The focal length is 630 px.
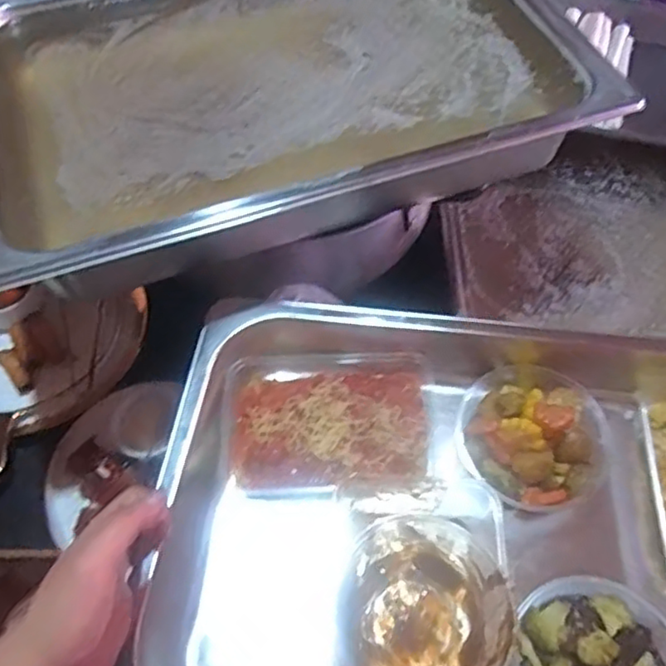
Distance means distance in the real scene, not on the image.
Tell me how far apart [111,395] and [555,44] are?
571mm

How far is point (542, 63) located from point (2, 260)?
48.1cm

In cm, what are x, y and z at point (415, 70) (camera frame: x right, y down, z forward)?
(7.6, -24.1, 56.6)

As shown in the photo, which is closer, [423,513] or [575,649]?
[575,649]

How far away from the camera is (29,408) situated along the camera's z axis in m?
0.672

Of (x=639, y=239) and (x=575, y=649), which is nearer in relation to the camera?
(x=575, y=649)

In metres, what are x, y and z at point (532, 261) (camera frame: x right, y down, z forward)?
(0.226, -0.081, 0.709)

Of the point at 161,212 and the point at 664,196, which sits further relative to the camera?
the point at 664,196

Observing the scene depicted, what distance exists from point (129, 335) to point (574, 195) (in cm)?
55.0

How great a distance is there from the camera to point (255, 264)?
25.86 inches

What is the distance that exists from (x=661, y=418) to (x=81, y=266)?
464 millimetres

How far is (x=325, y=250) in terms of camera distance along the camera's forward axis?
25.46 inches

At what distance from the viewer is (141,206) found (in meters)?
0.489

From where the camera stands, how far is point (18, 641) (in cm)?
33.1

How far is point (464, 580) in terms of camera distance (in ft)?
1.565

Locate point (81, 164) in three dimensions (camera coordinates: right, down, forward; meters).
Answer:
(-0.206, -0.138, 0.511)

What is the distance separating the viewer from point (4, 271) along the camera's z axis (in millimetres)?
438

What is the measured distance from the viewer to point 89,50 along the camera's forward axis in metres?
0.578

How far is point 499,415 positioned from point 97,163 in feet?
1.270

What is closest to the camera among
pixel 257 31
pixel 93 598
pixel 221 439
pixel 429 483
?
pixel 93 598

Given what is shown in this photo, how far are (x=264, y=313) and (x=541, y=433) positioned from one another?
0.244 m

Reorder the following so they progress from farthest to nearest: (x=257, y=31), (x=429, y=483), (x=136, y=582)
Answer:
(x=257, y=31) > (x=429, y=483) > (x=136, y=582)

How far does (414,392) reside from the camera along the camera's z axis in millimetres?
533
